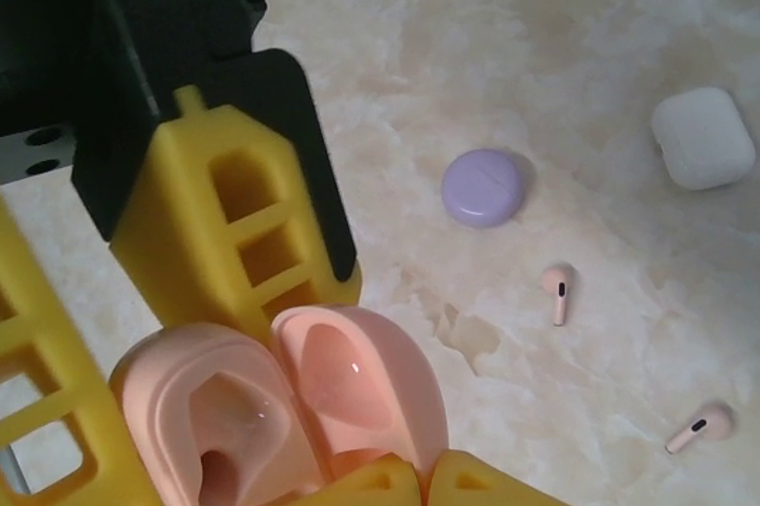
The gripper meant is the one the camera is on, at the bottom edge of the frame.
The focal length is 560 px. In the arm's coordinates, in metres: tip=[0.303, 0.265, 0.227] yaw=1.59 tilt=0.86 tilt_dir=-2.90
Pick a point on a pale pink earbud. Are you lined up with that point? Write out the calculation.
Pale pink earbud: pixel (559, 293)
Going straight down, the gripper lands at: (527, 491)
Error right in the picture ≈ 0.026 m
Error up in the picture ≈ 0.101 m
Picture right, in the arm's axes = (cos(yaw), sin(yaw)) = (cos(1.59), sin(1.59)) = (-0.019, 1.000)
Picture up, in the arm's axes = (-sin(yaw), cos(yaw)) = (-1.000, -0.019)
Move = error right × picture right + error up × picture up = 0.026 × (-0.019, 1.000) + 0.101 × (-1.000, -0.019) = (-0.101, 0.024) m
Target = tip + move = (0.303, 0.265) + (-0.101, 0.024) = (0.202, 0.289) m
Length of the move = √((-0.101)² + 0.024²) = 0.104 m
Lined up (within 0.02 m)? 0.104 ≥ 0.02, so no
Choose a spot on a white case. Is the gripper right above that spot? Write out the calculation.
White case: pixel (702, 137)
Going straight down, the gripper lands at: (527, 491)
Error right in the picture ≈ 0.112 m
Error up in the picture ≈ 0.180 m
Picture right, in the arm's axes = (cos(yaw), sin(yaw)) = (cos(1.59), sin(1.59)) = (-0.019, 1.000)
Picture up, in the arm's axes = (-sin(yaw), cos(yaw)) = (-1.000, -0.019)
Move = error right × picture right + error up × picture up = 0.112 × (-0.019, 1.000) + 0.180 × (-1.000, -0.019) = (-0.182, 0.109) m
Target = tip + move = (0.303, 0.265) + (-0.182, 0.109) = (0.121, 0.374) m
Length of the move = √((-0.182)² + 0.109²) = 0.212 m
Lined up (within 0.02 m)? 0.212 ≥ 0.02, so no
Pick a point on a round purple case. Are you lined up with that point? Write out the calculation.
Round purple case: pixel (483, 187)
Going straight down, the gripper lands at: (527, 491)
Error right in the picture ≈ -0.011 m
Error up in the picture ≈ 0.167 m
Picture right, in the arm's axes = (cos(yaw), sin(yaw)) = (cos(1.59), sin(1.59)) = (-0.019, 1.000)
Picture up, in the arm's axes = (-sin(yaw), cos(yaw)) = (-1.000, -0.019)
Move = error right × picture right + error up × picture up = -0.011 × (-0.019, 1.000) + 0.167 × (-1.000, -0.019) = (-0.167, -0.014) m
Target = tip + move = (0.303, 0.265) + (-0.167, -0.014) = (0.136, 0.251) m
Length of the move = √((-0.167)² + (-0.014)²) = 0.168 m
Lined up (within 0.02 m)? 0.168 ≥ 0.02, so no
